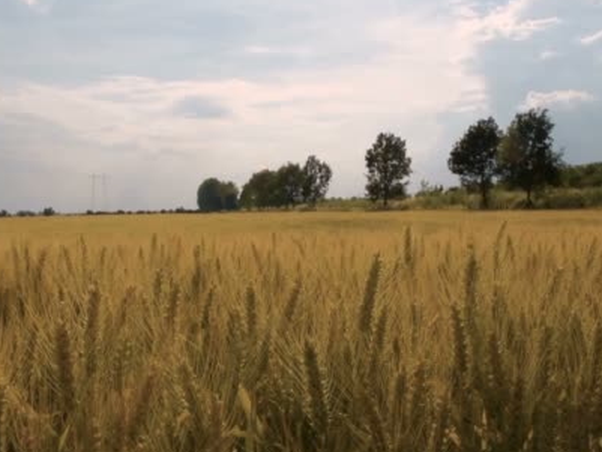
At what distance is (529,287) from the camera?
146 centimetres

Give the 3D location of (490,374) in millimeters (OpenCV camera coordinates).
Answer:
(353, 277, 995)

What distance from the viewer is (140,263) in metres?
2.01

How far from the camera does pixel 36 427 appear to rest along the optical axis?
31.9 inches

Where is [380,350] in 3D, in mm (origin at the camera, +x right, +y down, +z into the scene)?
(147, 229, 987)

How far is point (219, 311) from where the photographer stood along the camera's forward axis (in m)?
1.49

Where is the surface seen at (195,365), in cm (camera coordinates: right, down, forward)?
(-22, 29, 112)

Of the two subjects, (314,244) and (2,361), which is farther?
(314,244)

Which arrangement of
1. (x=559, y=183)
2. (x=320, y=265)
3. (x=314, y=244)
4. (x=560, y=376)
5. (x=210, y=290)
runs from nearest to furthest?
(x=560, y=376)
(x=210, y=290)
(x=320, y=265)
(x=314, y=244)
(x=559, y=183)

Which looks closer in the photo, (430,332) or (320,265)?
(430,332)

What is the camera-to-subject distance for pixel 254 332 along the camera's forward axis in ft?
3.84

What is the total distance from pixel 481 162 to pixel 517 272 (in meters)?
46.5

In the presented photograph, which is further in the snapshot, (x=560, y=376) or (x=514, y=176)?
(x=514, y=176)

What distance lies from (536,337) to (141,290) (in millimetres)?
1007

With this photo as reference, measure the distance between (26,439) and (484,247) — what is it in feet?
6.08

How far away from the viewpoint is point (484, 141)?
45.8m

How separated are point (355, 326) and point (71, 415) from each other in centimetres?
56

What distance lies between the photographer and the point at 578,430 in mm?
840

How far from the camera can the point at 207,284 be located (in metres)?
1.65

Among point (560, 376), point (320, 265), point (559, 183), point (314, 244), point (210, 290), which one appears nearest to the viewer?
point (560, 376)

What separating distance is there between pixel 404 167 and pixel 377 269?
5402 cm

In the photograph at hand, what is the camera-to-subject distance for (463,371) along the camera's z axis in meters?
0.99

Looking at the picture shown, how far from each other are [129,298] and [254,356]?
0.37m
